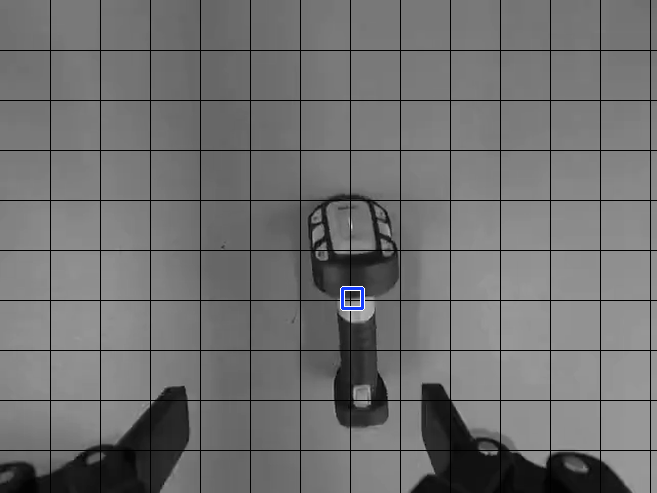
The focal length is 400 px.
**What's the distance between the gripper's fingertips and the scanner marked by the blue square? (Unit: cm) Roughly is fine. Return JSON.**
{"value_cm": 16}

